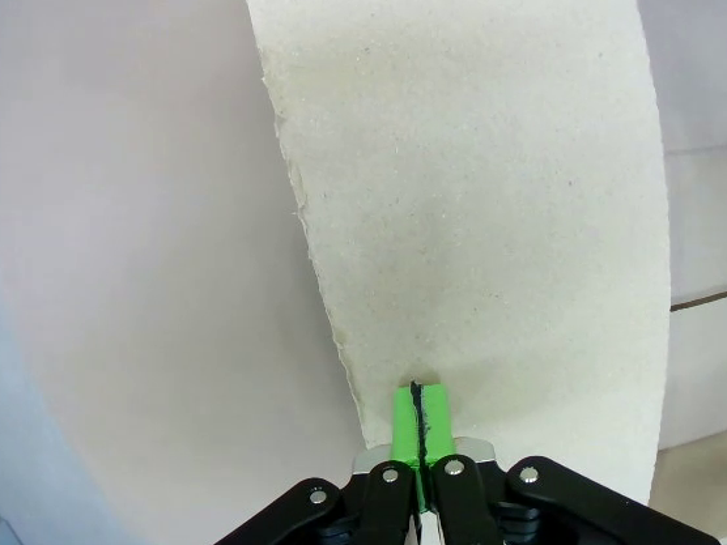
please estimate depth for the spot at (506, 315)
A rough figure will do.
approx. 138 millimeters
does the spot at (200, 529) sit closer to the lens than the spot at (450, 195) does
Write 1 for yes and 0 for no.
0
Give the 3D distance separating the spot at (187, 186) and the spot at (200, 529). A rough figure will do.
approx. 329 millimeters
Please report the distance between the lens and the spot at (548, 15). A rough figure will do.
approx. 110 millimeters
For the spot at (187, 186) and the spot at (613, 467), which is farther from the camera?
the spot at (187, 186)
